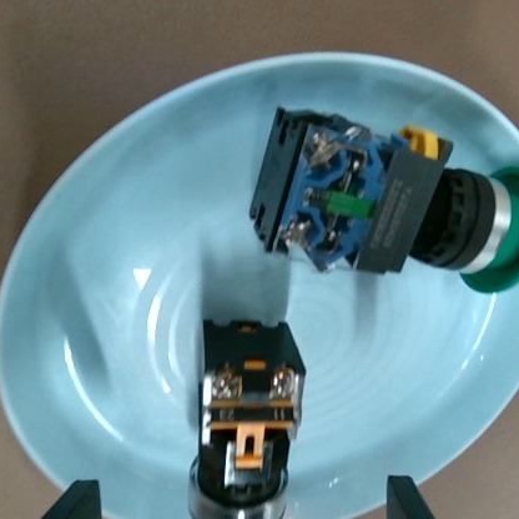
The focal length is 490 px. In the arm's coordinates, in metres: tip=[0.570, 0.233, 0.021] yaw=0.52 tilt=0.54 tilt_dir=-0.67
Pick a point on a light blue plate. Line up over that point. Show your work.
Light blue plate: pixel (141, 246)
Going straight down, the gripper lands at: (246, 487)
Gap right in the image ~ -0.022 m
Gap up in the image ~ 0.079 m
Image right, in the arm's axes = (cos(yaw), sin(yaw)) = (cos(0.52), sin(0.52)) = (0.868, 0.497)
Image up, in the arm's axes = (-sin(yaw), cos(yaw)) = (-0.497, 0.868)
Move = gap right * image right + gap up * image up = -0.022 * (0.868, 0.497) + 0.079 * (-0.497, 0.868) = (-0.058, 0.058) m
Target = tip + move = (0.570, 0.233) + (-0.058, 0.058) = (0.512, 0.291) m
Distance to move = sqrt((-0.058)**2 + 0.058**2) = 0.082 m
Lined up already (within 0.02 m)? 0.082 >= 0.02, so no
